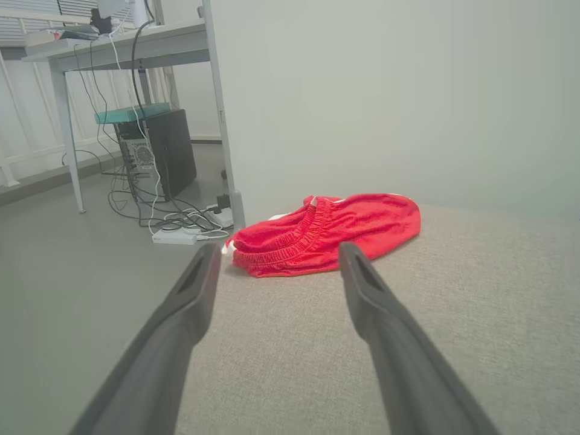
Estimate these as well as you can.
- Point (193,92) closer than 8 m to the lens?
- Yes
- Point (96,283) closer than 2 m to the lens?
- Yes
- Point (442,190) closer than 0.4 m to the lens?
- No
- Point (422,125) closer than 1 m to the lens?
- Yes
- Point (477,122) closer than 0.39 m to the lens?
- No
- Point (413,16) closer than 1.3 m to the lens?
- Yes
